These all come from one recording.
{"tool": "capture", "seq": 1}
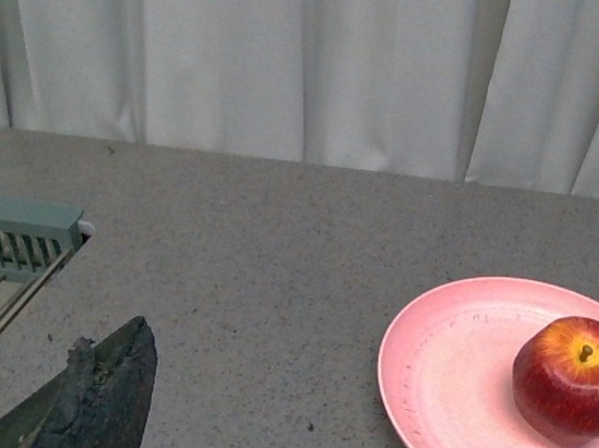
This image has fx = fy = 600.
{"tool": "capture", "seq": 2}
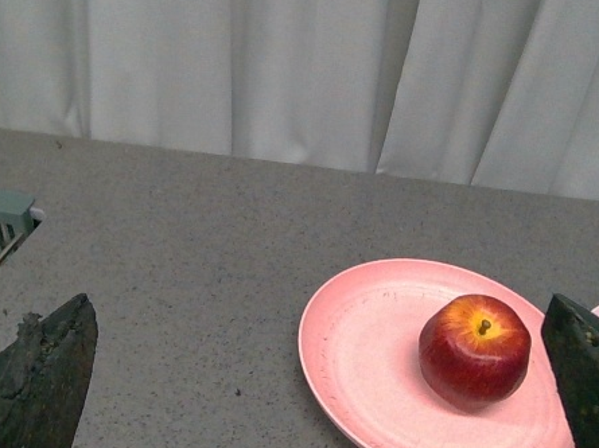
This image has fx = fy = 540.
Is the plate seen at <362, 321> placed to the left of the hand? No.
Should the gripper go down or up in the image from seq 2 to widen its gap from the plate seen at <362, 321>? up
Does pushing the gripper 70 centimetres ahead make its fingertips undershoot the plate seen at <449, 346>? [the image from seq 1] No.
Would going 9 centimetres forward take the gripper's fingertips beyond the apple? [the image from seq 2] No.
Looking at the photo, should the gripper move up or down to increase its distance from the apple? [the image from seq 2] up
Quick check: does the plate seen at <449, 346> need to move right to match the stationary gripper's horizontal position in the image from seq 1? No.
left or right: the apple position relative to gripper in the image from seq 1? right
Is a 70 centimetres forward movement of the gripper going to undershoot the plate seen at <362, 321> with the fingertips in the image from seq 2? No.
